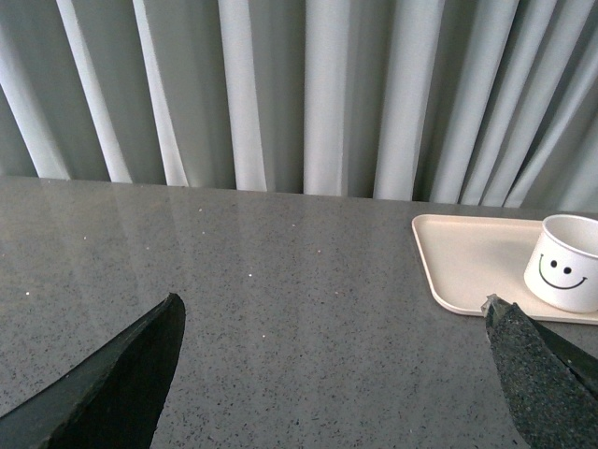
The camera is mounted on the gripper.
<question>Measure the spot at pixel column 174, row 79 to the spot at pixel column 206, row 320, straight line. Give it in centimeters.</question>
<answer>~39.0 cm</answer>
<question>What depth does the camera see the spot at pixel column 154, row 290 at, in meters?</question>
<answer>Close to 0.463 m.</answer>
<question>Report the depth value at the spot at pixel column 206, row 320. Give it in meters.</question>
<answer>Maybe 0.420 m.</answer>
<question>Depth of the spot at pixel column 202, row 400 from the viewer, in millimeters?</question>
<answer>The depth is 335 mm.</answer>
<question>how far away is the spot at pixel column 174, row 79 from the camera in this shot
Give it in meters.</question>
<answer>It's 0.587 m away.</answer>
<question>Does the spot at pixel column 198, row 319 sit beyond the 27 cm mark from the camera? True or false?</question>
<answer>True.</answer>
